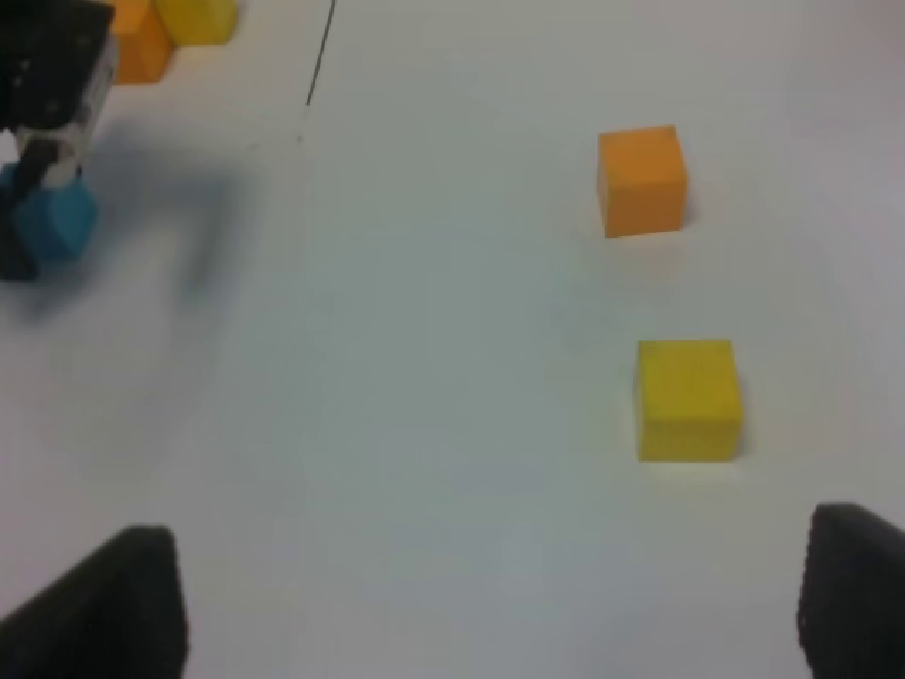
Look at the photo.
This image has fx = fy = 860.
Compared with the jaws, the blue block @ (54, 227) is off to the left.
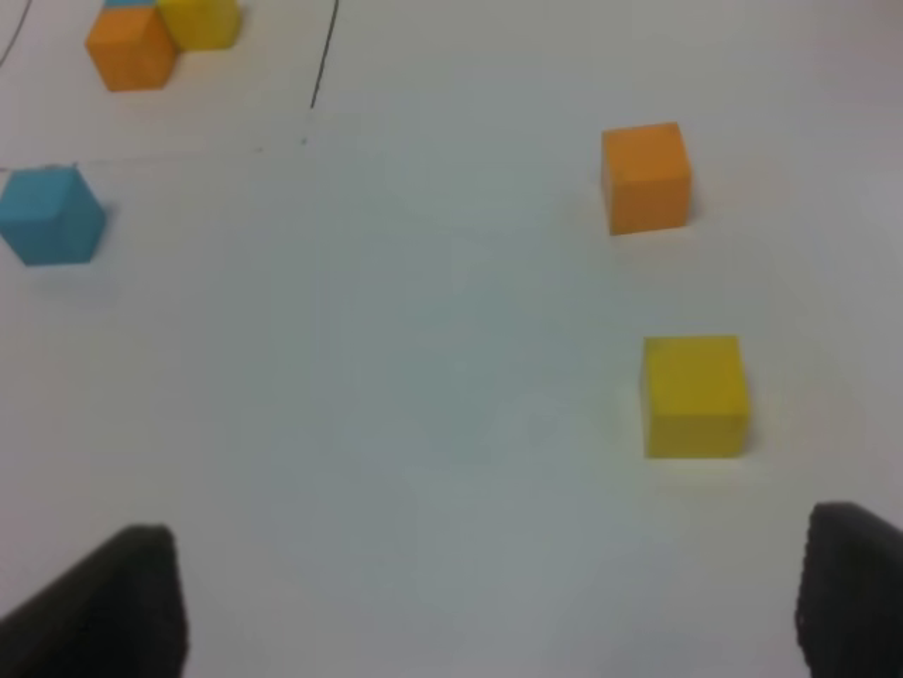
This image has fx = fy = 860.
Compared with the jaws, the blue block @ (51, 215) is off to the left.
